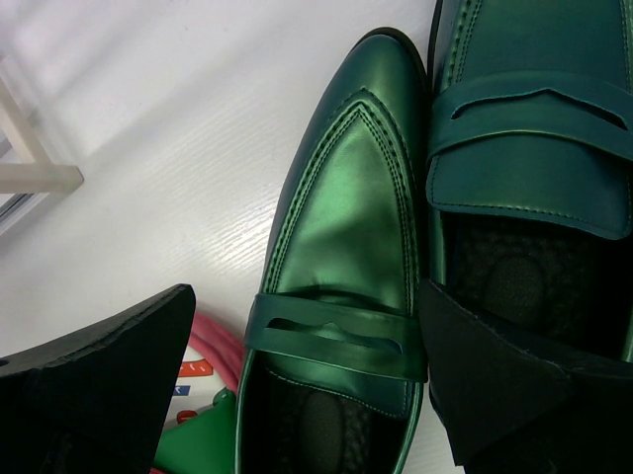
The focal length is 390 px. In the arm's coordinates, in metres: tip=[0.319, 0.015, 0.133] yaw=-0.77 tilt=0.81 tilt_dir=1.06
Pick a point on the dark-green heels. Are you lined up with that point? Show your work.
Dark-green heels: at (341, 227)
Going straight down, the gripper lands at: (336, 267)
Error right in the picture ~ 0.003 m
Error up in the picture ~ 0.021 m
Picture right, in the arm's axes = (cos(yaw), sin(yaw)) = (cos(-0.77), sin(-0.77)) = (0.718, -0.696)
Picture up, in the arm's axes = (-sin(yaw), cos(yaw)) = (0.696, 0.718)
Move = error right * picture right + error up * picture up = 0.003 * (0.718, -0.696) + 0.021 * (0.696, 0.718) = (0.017, 0.013) m
Target = tip + move = (0.319, 0.015) + (0.017, 0.013) = (0.336, 0.028) m
Distance to move = sqrt(0.017**2 + 0.013**2) = 0.021 m
Lined up (within 0.02 m)? 0.021 >= 0.02, so no
